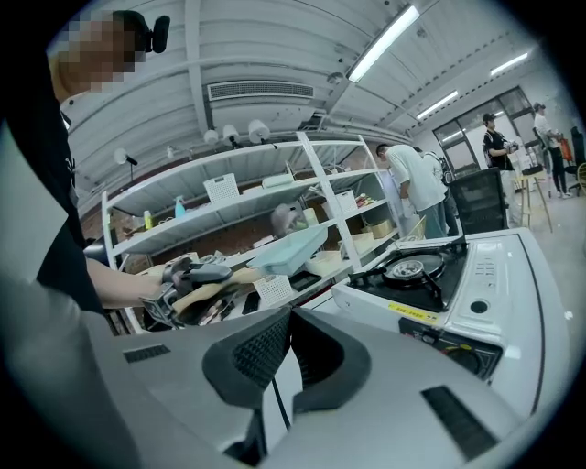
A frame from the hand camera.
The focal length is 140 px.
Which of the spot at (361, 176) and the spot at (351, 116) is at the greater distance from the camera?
The spot at (351, 116) is more distant.
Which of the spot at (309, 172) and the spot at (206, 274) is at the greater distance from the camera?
The spot at (309, 172) is more distant.
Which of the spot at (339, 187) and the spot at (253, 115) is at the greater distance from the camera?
The spot at (339, 187) is more distant.
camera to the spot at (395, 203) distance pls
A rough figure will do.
Around 1.7 m.
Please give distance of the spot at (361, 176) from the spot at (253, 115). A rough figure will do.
I'd say 1.6 m.
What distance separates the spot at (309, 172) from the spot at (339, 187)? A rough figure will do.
That's roughly 0.5 m.
